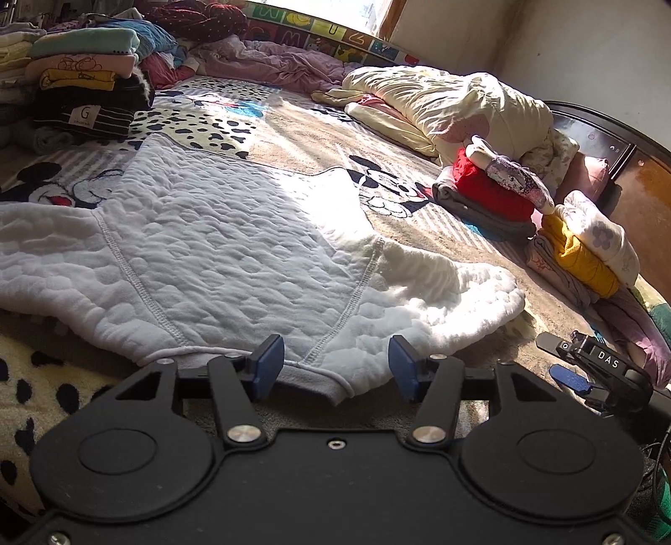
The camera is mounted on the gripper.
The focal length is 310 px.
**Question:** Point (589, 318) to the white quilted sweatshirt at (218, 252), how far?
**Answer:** ~633 mm

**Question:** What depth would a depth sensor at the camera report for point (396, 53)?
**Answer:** ~1455 mm

